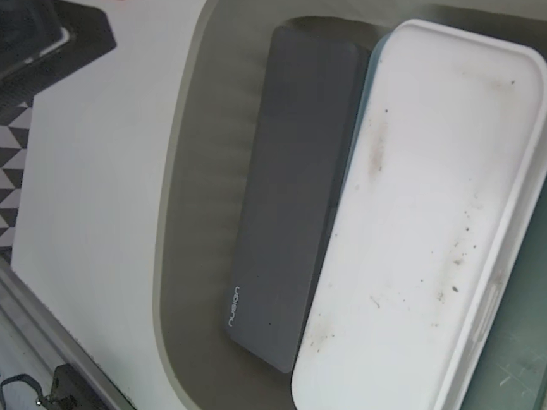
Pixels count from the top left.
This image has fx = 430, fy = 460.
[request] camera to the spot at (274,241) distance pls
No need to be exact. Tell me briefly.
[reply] The camera is 275 mm from the spot at (274,241).
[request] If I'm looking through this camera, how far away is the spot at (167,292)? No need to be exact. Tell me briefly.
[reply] The depth is 295 mm.
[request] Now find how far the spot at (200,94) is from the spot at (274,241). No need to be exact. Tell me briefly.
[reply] Around 93 mm, point to point.
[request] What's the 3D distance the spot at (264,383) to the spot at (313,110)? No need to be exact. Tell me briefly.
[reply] Roughly 164 mm in a straight line.
